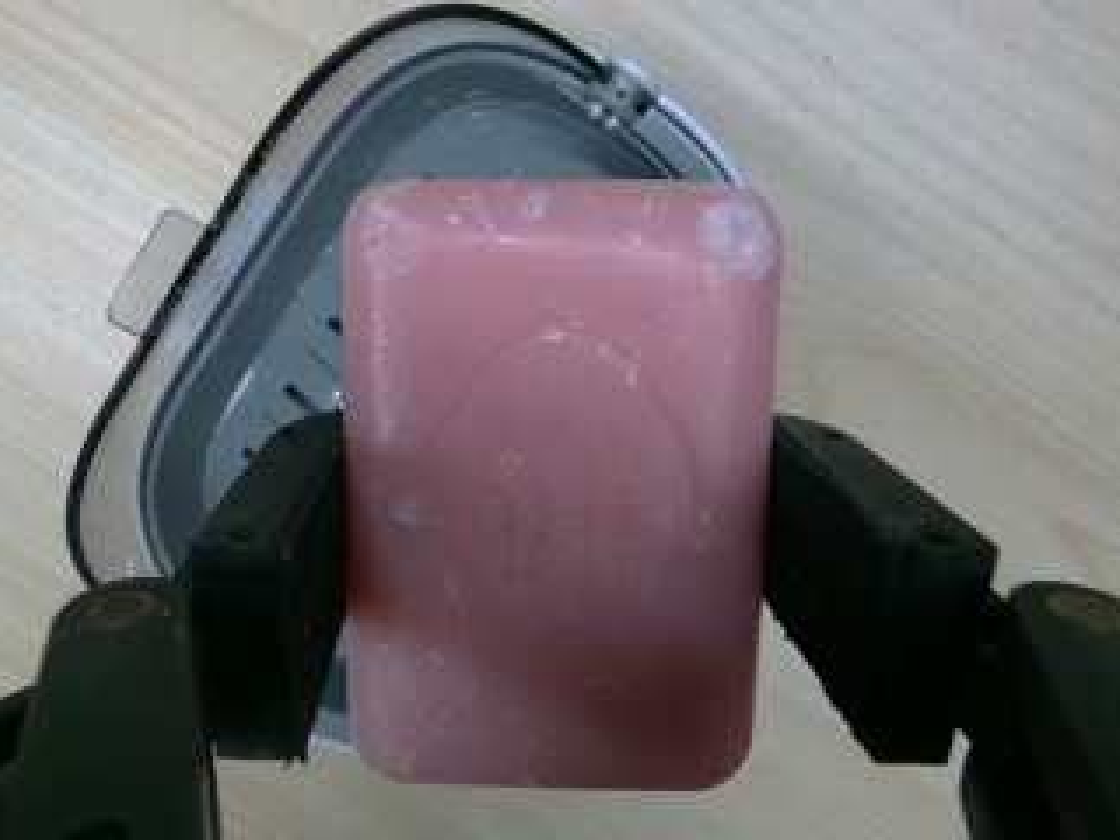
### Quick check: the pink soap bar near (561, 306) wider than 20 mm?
Yes

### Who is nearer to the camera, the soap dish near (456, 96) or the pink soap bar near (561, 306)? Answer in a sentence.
The pink soap bar is closest.

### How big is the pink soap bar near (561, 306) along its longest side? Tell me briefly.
Best guess, 71 mm.

